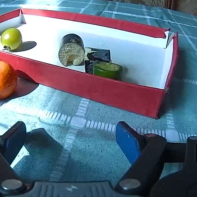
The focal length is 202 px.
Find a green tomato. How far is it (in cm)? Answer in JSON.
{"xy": [11, 38], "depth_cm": 28.8}
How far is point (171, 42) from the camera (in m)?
0.298
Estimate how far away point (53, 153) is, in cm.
15.3
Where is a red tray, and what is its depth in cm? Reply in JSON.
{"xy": [100, 90], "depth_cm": 19.3}
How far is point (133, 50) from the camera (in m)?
0.310
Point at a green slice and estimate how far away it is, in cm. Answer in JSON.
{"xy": [107, 70], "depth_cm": 19.6}
